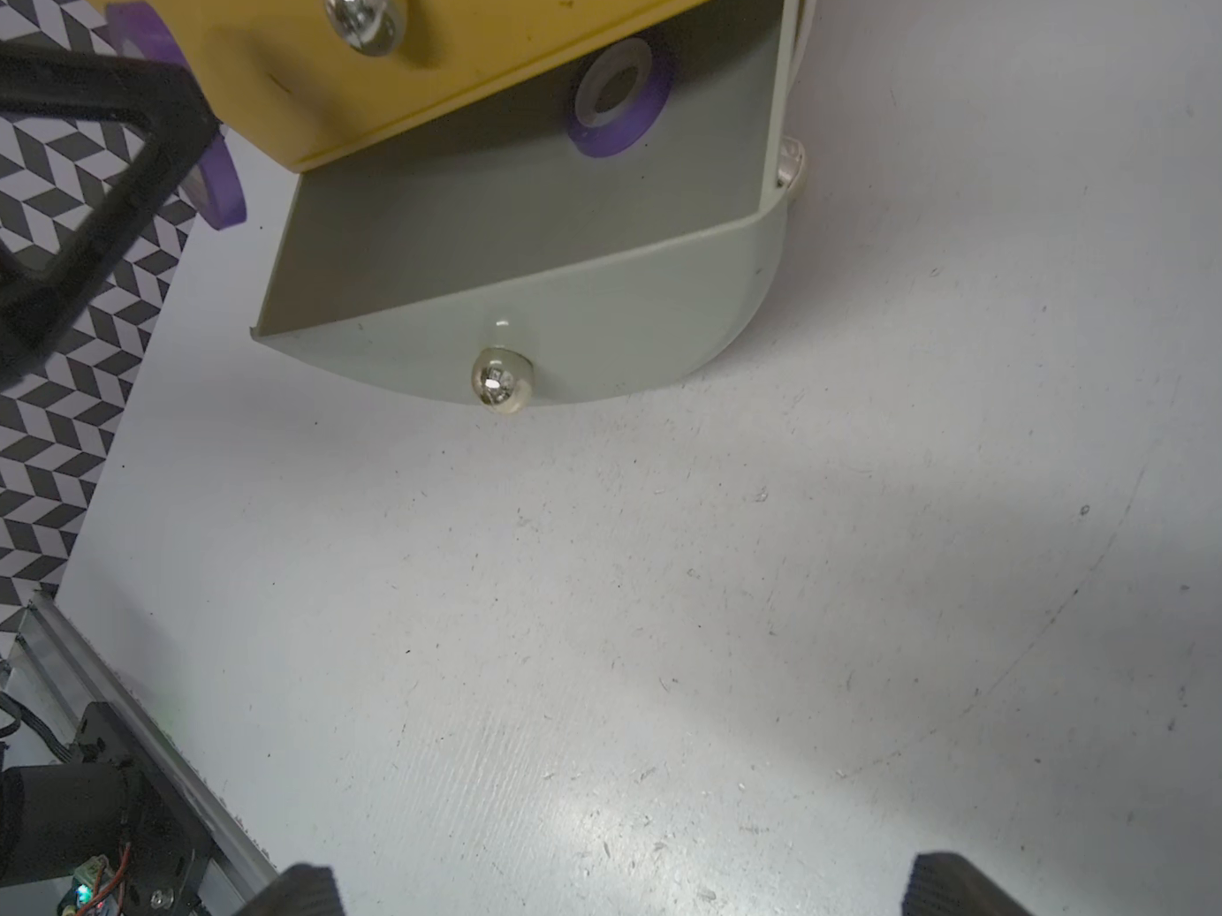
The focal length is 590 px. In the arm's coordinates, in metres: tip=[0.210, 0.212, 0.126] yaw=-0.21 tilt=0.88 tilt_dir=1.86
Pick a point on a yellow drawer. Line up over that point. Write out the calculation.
Yellow drawer: pixel (313, 99)
Where the gripper would land: (765, 798)
Error right in the image: about -0.106 m
Error up in the image: about 0.210 m
Image right, in the arm's axes = (cos(yaw), sin(yaw)) = (cos(-0.21), sin(-0.21)) = (0.978, -0.208)
Image up, in the arm's axes = (-sin(yaw), cos(yaw)) = (0.208, 0.978)
Move = error right * image right + error up * image up = -0.106 * (0.978, -0.208) + 0.210 * (0.208, 0.978) = (-0.060, 0.227) m
New position = tip + move = (0.210, 0.212) + (-0.060, 0.227) = (0.150, 0.439) m
Length of the move = sqrt((-0.060)^2 + 0.227^2) = 0.235 m
Lined up to begin with (within 0.02 m)? 0.235 >= 0.02, so no
